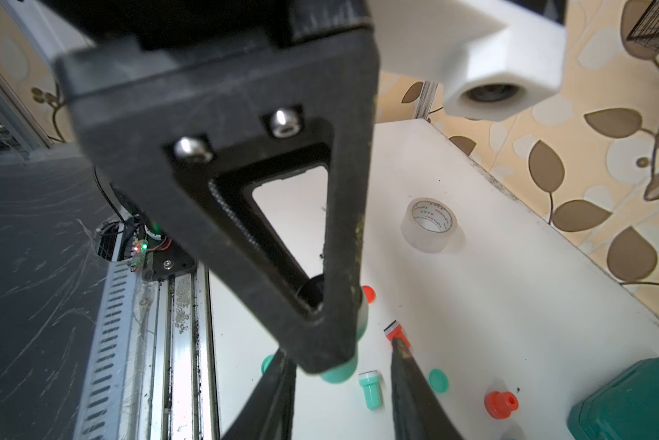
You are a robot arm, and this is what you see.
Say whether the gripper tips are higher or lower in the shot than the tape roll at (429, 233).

Lower.

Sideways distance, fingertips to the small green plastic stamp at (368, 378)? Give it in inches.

Right: 1 in.

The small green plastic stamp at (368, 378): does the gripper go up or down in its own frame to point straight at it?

Down.

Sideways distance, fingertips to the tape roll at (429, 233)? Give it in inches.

Right: 6 in.

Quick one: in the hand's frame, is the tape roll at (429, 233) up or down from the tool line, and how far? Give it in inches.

Down: 6 in.

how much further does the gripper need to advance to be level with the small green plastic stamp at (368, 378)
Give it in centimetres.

Roughly 13 cm.

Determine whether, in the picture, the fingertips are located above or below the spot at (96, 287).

Below.

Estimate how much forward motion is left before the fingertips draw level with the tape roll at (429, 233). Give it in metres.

Roughly 0.33 m.

